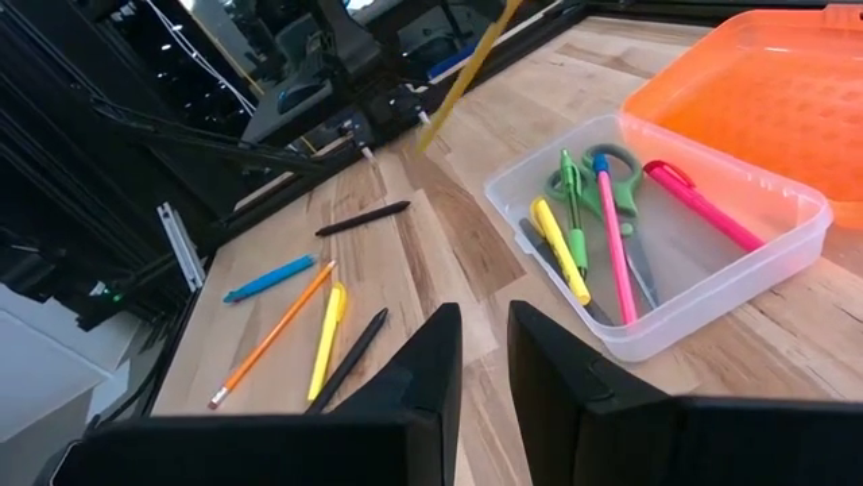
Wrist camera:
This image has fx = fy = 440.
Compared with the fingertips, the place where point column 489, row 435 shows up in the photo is lower.
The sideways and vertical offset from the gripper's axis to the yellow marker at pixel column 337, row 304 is 0.108 m left and 0.144 m down.
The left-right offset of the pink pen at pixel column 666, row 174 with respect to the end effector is 0.154 m right.
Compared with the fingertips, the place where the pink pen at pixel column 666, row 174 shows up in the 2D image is higher.
